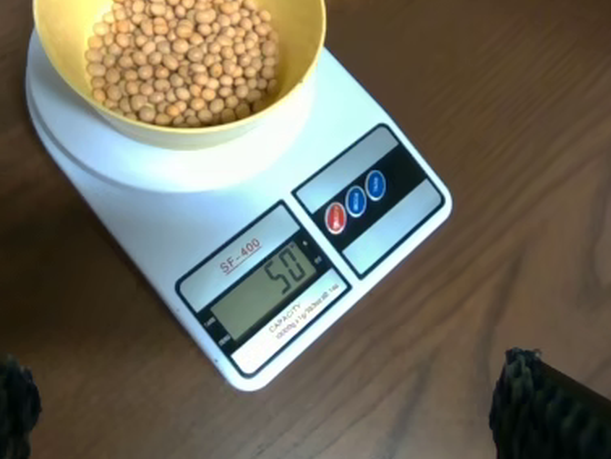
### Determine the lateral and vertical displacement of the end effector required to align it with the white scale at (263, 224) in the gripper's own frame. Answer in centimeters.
0.3 cm to the left, 5.0 cm down.

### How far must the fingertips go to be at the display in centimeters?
15.9 cm.

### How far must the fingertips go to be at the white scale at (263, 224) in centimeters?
16.4 cm.

